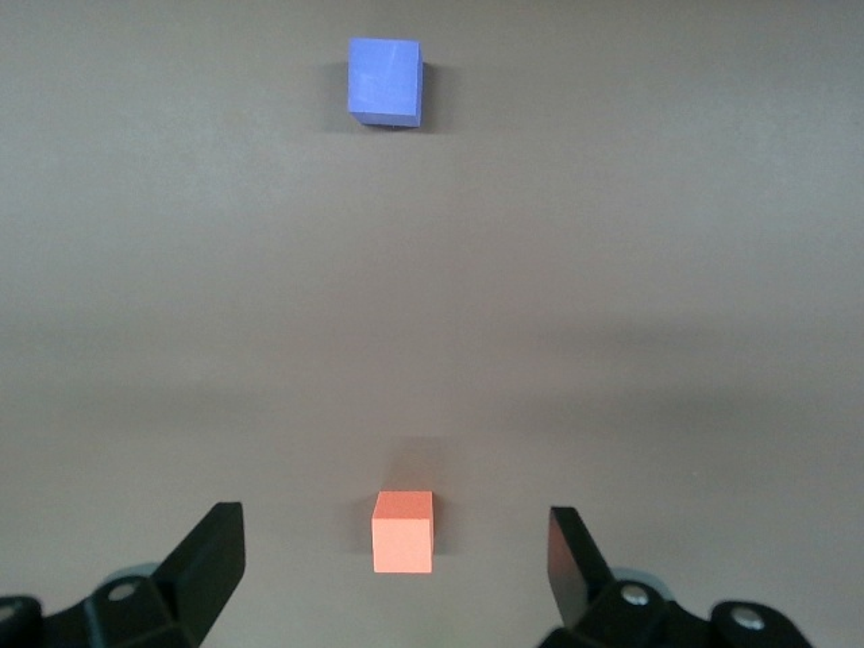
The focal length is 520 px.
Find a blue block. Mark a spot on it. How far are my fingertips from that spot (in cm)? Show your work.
Where the fingertips would meet: pixel (401, 516), depth ≈ 16.4 cm
Blue block: pixel (385, 68), depth ≈ 44.4 cm
Forward = object depth - fingertip depth = 44.4 - 16.4 = 28.0 cm
Right of the fingertips ≈ -3.2 cm
Down from the fingertips ≈ -28.0 cm
Straight-line distance = √(forward² + right² + down²) = √(28.0² + (-3.2)² + (-28.0)²) = 39.7 cm
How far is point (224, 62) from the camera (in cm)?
49.7
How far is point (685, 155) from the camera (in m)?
0.507
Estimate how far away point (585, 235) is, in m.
0.526
